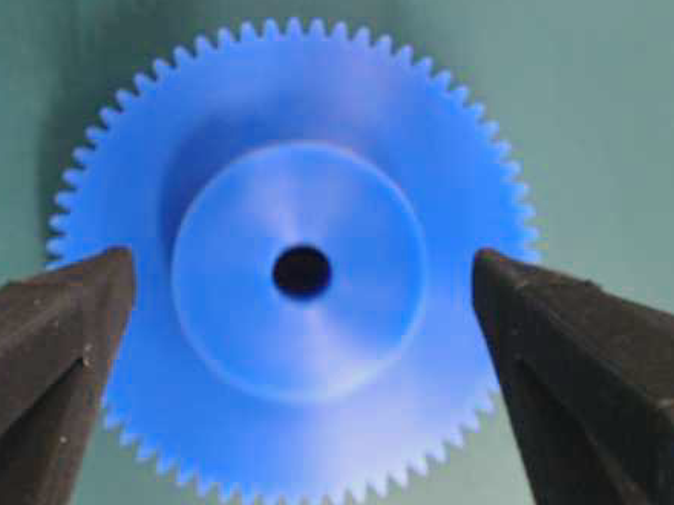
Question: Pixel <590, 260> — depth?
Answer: Maybe 205 mm.

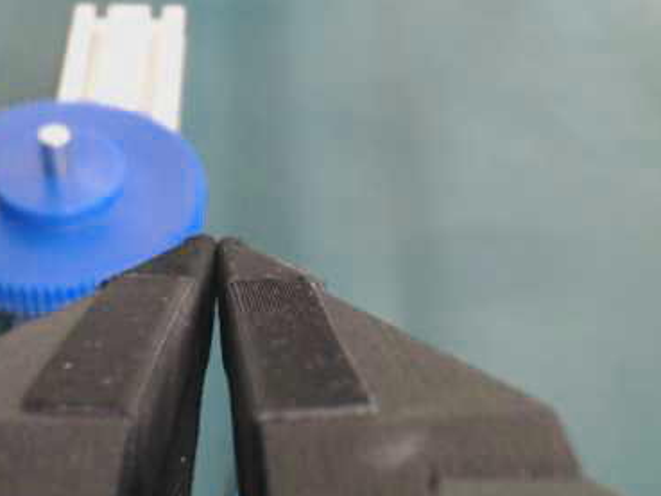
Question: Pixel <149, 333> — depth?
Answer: Maybe 117 mm.

